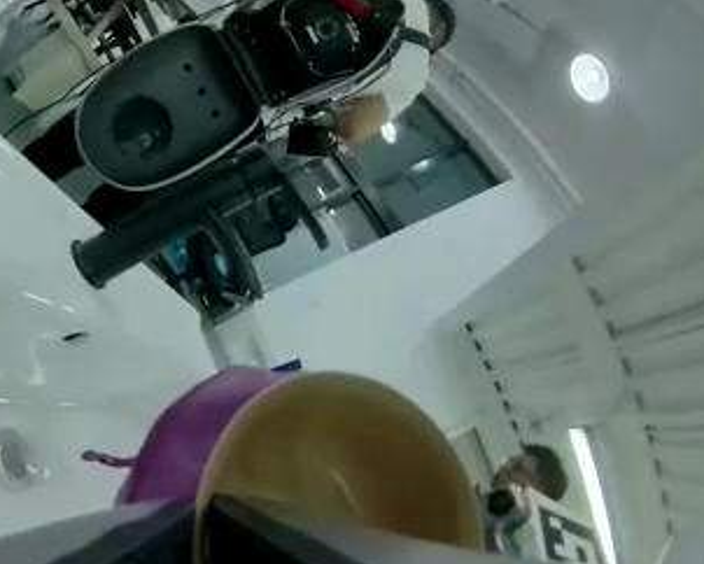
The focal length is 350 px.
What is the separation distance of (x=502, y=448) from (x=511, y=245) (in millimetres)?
1997

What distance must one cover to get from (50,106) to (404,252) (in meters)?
3.262

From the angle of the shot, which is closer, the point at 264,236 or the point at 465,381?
the point at 264,236

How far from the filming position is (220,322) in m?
3.275

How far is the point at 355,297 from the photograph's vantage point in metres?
3.571

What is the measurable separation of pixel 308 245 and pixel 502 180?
2466 millimetres

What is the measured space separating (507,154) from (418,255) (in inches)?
68.43

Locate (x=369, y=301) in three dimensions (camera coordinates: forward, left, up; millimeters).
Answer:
(3577, -172, -190)

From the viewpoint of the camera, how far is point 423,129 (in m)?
4.655

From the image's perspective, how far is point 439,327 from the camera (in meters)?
3.596

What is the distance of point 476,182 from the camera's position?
4445 mm

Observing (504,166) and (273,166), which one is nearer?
(273,166)

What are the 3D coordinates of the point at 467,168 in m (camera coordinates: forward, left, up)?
(4.500, -1.437, 1.346)

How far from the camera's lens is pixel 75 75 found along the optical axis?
1.055m

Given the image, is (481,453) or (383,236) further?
(383,236)

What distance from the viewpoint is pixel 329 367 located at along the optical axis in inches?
131.08

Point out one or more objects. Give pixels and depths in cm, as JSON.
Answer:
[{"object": "tan bowl", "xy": [348, 457], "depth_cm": 15.1}]

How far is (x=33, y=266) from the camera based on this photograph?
0.153m
